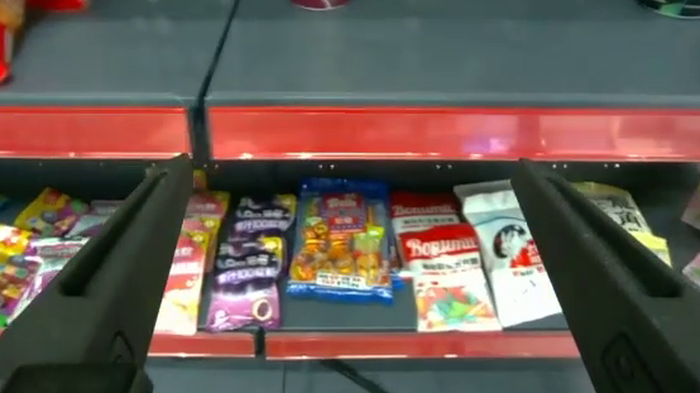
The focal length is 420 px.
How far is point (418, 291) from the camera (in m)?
0.644
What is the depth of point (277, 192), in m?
0.782
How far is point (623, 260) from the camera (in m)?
0.087
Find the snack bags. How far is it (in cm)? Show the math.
Position in the image: (337, 239)
Edge pixels: (295, 238), (386, 240)
Apparent span = sqrt((386 - 295)^2 + (240 - 238)^2) = 91 px
Actual span ≈ 15.1 cm
Depth = focal length * actual span / apparent span = 420 * 15.1 / 91 = 69.7 cm
